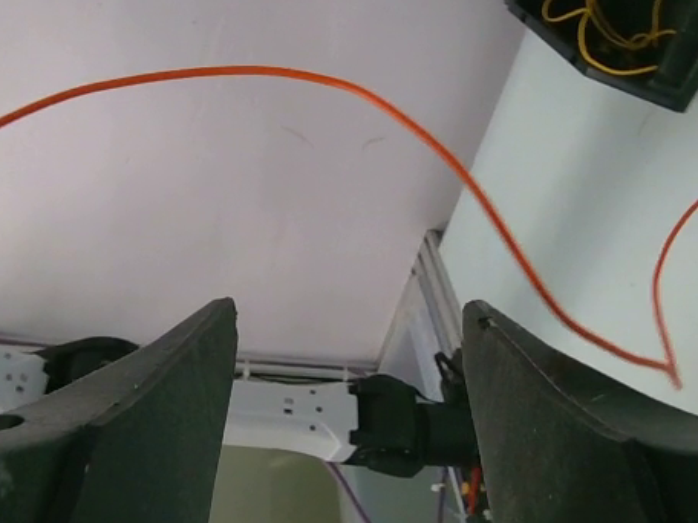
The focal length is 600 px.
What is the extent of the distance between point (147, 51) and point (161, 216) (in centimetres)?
22.3

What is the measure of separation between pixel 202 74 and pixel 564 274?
0.45 m

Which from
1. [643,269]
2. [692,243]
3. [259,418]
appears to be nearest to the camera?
[692,243]

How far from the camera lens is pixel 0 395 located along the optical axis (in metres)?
0.47

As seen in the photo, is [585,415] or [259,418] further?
[259,418]

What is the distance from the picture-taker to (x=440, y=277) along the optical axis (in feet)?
2.58

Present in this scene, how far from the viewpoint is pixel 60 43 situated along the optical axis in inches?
25.06

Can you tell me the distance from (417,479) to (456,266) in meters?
0.28

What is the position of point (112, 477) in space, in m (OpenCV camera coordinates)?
(-0.029, 0.027, 0.074)

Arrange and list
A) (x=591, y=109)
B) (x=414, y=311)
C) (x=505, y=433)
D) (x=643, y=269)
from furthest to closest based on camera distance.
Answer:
(x=414, y=311)
(x=591, y=109)
(x=643, y=269)
(x=505, y=433)

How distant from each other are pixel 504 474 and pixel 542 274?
0.47m

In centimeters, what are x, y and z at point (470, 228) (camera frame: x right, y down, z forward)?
(14.6, -4.0, 71.7)

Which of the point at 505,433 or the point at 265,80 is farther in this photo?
the point at 265,80

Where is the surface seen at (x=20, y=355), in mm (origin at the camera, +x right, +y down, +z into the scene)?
(-272, 78, 497)

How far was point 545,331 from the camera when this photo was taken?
53.6cm

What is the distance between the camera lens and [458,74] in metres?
0.70

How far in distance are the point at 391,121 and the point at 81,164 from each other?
0.39m

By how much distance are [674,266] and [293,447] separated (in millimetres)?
356

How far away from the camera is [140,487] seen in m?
0.08

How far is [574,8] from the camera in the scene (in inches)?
17.94

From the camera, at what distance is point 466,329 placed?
0.464 feet

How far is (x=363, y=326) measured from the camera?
3.143ft

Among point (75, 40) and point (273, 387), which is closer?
point (273, 387)
